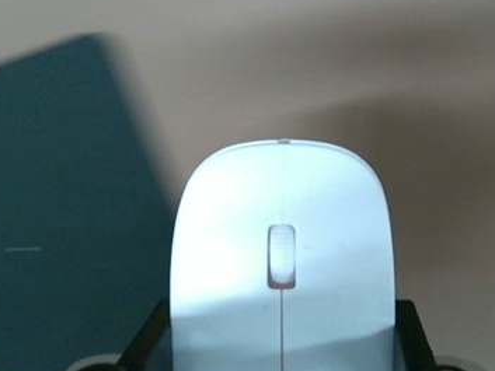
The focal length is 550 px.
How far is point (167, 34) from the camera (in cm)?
25.4
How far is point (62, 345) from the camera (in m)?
0.310
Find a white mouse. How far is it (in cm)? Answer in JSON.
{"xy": [282, 283], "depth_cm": 14.2}
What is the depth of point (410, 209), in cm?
26.9
